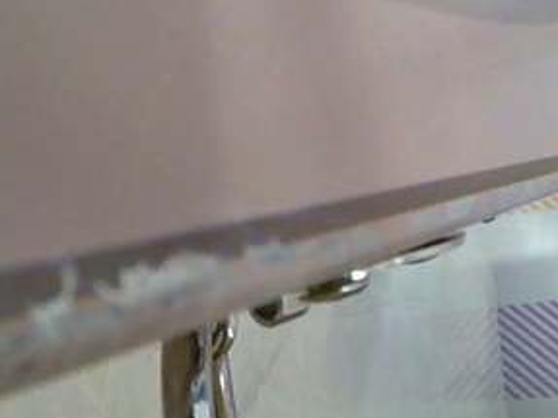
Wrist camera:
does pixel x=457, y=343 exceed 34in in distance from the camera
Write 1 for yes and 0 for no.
0

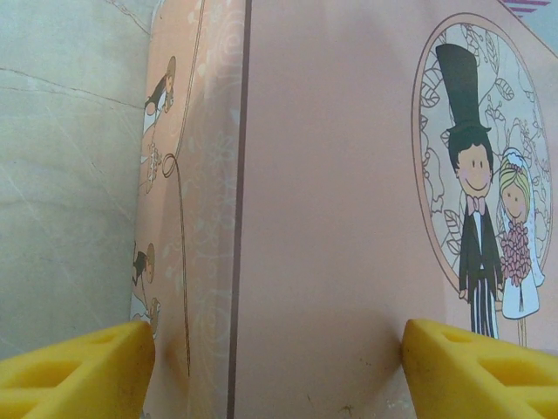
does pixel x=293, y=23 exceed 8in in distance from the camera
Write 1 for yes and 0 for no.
0

